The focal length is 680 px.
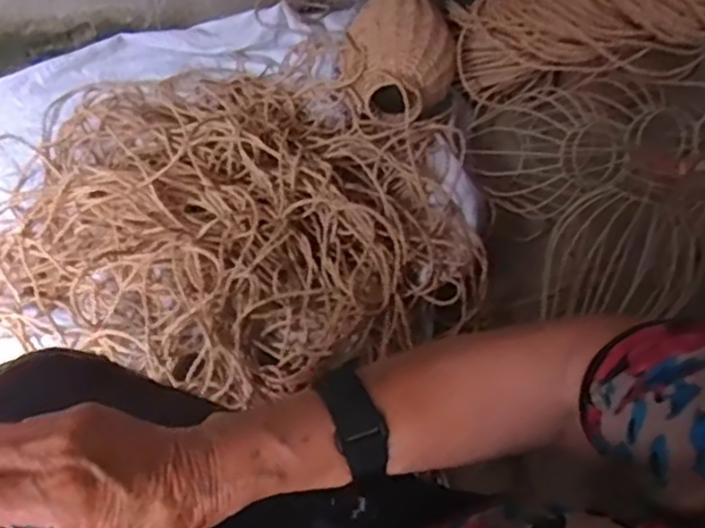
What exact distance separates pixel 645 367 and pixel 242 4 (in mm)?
1116

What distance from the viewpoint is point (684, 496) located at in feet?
0.969

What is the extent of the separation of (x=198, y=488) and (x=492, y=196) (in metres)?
0.810

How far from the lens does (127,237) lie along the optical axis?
0.973 metres

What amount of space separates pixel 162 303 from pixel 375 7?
0.605 m

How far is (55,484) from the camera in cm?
31.6

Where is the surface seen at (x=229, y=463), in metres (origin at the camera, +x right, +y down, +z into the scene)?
(-0.063, 0.102, 0.344)

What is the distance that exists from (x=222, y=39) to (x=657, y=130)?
2.461ft

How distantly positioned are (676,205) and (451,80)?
409 mm

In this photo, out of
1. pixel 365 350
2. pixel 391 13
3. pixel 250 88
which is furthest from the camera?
pixel 250 88

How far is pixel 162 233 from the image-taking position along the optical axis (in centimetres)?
95.2

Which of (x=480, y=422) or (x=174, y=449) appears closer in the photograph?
(x=174, y=449)

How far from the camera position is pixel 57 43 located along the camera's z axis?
1.207m

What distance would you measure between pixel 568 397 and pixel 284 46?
3.268 feet

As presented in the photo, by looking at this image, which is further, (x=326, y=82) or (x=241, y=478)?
(x=326, y=82)

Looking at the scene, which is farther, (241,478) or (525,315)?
(525,315)

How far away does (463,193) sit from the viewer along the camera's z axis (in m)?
1.047

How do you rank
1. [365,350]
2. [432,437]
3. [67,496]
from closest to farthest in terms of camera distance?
[67,496] < [432,437] < [365,350]

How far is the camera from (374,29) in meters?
1.051

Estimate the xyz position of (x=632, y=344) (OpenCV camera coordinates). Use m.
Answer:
(0.137, 0.040, 0.350)

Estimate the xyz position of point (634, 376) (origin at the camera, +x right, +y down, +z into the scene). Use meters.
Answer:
(0.131, 0.052, 0.331)

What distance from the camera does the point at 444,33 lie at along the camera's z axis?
1098 mm

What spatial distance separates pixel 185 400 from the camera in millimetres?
502
